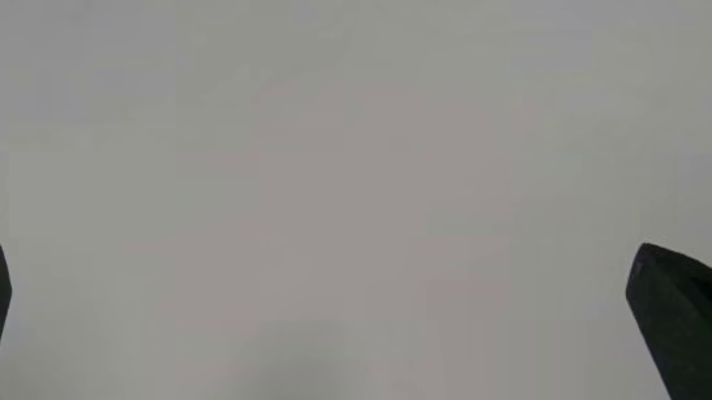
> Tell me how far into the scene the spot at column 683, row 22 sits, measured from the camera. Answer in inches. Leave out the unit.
11
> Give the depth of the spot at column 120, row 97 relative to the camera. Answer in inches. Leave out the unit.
12
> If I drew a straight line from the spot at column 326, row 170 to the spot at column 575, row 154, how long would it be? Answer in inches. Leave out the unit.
3
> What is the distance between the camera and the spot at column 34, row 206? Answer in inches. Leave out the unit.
12
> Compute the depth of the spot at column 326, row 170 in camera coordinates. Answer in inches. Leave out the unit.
11
